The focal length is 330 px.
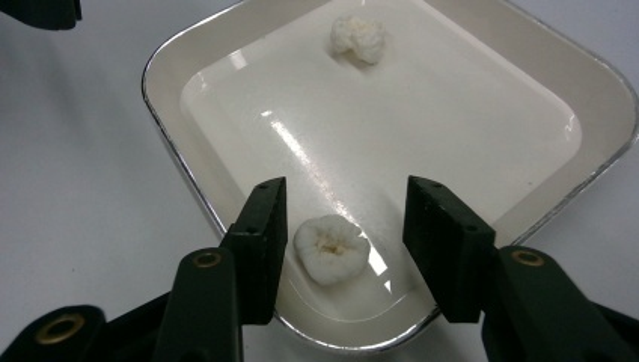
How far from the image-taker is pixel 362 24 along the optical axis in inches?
5.73

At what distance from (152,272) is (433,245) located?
96mm

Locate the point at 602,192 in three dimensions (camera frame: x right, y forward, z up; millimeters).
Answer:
(105, 120, -4)

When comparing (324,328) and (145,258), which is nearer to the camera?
(324,328)

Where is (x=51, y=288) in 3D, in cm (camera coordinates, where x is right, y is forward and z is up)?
(-9.5, 11.6, -3.9)

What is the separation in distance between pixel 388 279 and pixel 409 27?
0.123 m

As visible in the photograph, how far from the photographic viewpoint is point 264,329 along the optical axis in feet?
0.347

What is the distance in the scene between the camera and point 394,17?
16.5 cm

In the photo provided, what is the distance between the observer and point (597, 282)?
10.6 centimetres

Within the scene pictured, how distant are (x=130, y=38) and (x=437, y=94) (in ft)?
0.527

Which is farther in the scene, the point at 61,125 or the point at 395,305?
the point at 61,125

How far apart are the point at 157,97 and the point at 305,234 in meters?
0.088

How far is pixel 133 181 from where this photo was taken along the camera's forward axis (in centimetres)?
13.4

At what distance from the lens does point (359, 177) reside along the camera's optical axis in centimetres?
12.5

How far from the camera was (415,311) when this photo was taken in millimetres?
94

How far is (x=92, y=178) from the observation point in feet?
0.446

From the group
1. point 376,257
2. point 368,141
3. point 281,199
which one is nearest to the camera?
point 281,199
